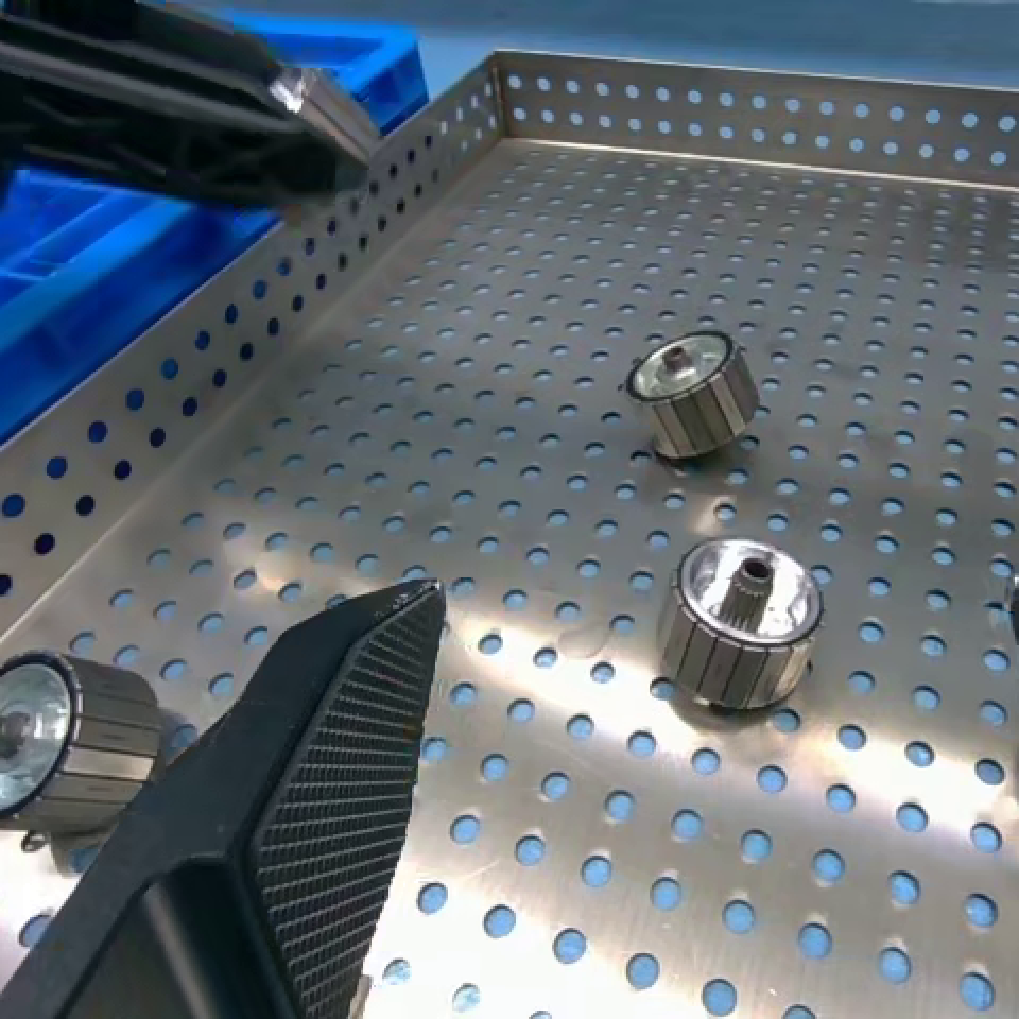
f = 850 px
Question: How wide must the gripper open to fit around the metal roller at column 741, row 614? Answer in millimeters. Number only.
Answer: 35

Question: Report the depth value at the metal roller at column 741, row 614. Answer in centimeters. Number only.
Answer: 19.8

